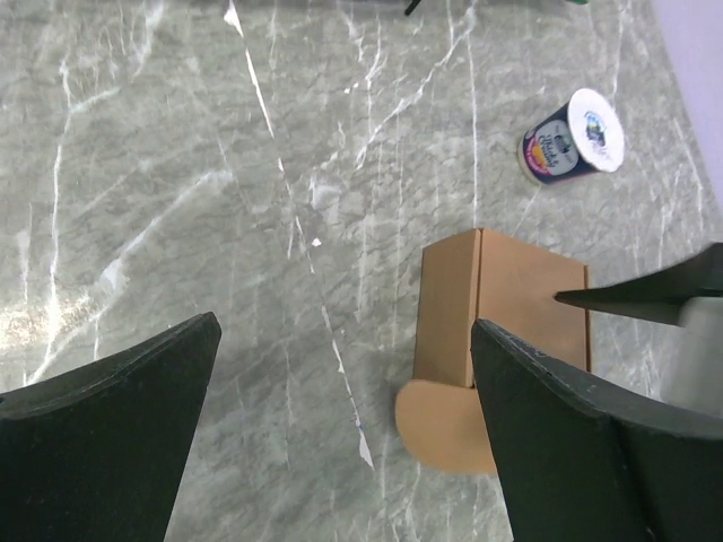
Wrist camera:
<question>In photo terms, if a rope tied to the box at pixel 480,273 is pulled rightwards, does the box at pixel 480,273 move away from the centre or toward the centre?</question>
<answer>away from the centre</answer>
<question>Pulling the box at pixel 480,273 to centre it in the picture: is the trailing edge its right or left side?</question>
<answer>right</answer>
